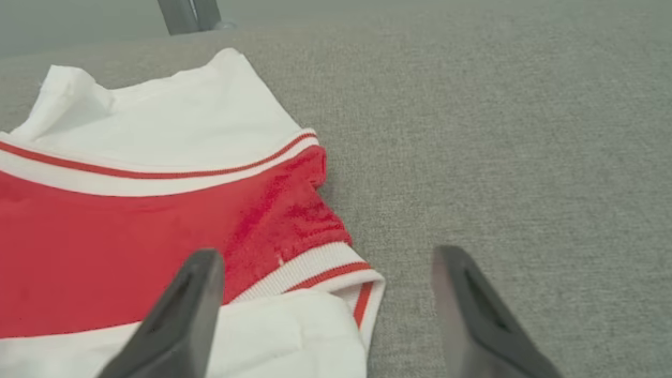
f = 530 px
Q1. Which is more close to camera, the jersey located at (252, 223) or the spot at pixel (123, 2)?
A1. jersey located at (252, 223)

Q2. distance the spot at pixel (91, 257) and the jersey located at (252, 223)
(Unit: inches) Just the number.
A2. 2.6

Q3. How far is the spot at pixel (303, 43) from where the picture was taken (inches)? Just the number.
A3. 12.9

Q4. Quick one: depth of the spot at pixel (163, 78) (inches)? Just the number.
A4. 12.2

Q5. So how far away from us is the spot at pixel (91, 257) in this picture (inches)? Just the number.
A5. 7.9

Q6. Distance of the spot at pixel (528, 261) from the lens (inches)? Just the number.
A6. 7.3

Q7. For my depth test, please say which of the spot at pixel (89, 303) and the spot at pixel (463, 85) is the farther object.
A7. spot at pixel (463, 85)

